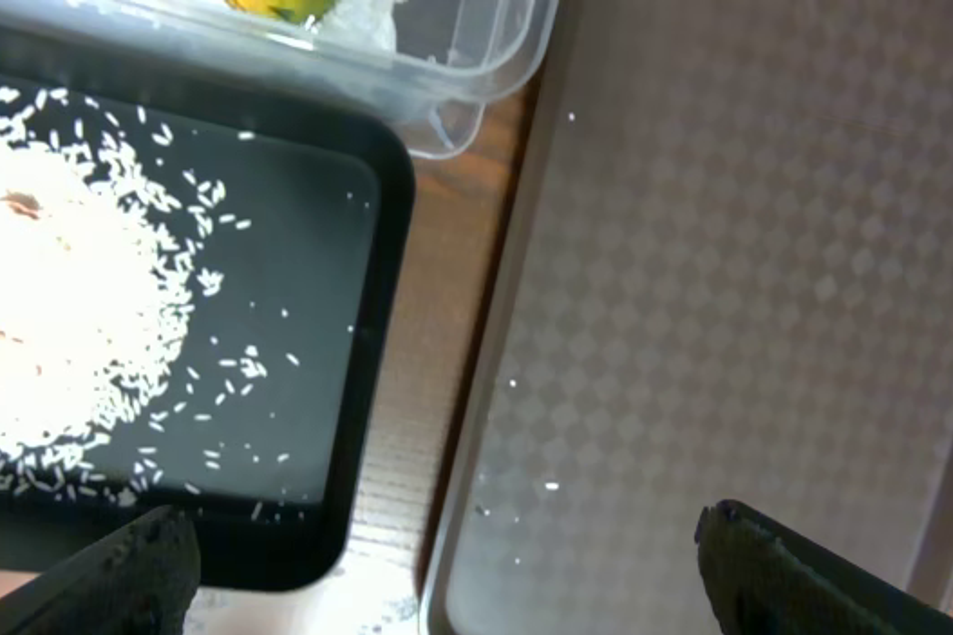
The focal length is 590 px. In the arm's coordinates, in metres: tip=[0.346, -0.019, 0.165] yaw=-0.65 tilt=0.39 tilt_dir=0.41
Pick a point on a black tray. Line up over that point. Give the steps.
Black tray: pixel (320, 181)
Spot straight below the gripper: (365, 359)
Offset right in the image ~ -0.018 m
Offset up in the image ~ 0.077 m
Image right, in the arm's axes = (cos(yaw), sin(yaw)) = (cos(-0.65), sin(-0.65)) = (0.796, -0.605)
Image up, in the arm's axes = (-sin(yaw), cos(yaw)) = (0.605, 0.796)
Move = offset right * image right + offset up * image up = -0.018 * (0.796, -0.605) + 0.077 * (0.605, 0.796) = (0.032, 0.072) m
Target = tip + move = (0.346, -0.019) + (0.032, 0.072) = (0.378, 0.053) m
Distance to move = sqrt(0.032**2 + 0.072**2) = 0.079 m
Lined up before moving (within 0.02 m)? 0.079 >= 0.02, so no
